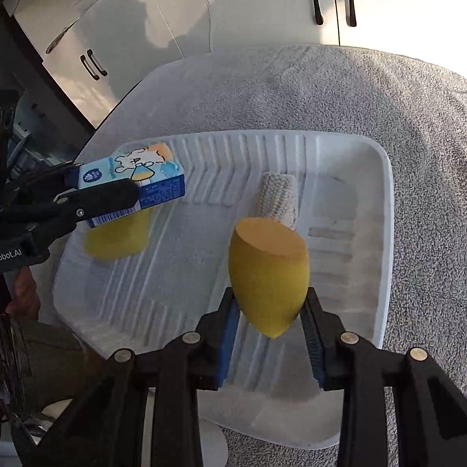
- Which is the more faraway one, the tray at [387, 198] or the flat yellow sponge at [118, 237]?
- My answer is the flat yellow sponge.
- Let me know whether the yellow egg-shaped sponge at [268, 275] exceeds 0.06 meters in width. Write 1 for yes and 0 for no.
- 0
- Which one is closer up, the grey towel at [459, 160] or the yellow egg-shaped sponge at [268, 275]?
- That's the yellow egg-shaped sponge.
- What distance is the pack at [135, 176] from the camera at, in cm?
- Somewhere near 12.9 centimeters.
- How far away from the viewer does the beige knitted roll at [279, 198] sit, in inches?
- Looks like 6.3 inches.
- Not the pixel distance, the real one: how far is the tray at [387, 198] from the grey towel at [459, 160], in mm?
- Approximately 117 millimeters.
